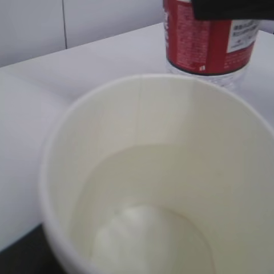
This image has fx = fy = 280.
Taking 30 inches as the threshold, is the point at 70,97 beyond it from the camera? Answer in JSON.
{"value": false}
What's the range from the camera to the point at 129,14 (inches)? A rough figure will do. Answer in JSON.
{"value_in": 19}
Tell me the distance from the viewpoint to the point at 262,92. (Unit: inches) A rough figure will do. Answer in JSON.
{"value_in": 14}
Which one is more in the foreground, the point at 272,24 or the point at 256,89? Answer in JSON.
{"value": "point at 256,89"}
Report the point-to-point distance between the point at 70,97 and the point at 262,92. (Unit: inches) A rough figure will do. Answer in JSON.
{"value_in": 10}
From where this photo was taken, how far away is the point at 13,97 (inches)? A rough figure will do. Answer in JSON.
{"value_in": 11}
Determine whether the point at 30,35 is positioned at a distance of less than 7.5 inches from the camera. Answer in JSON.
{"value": false}
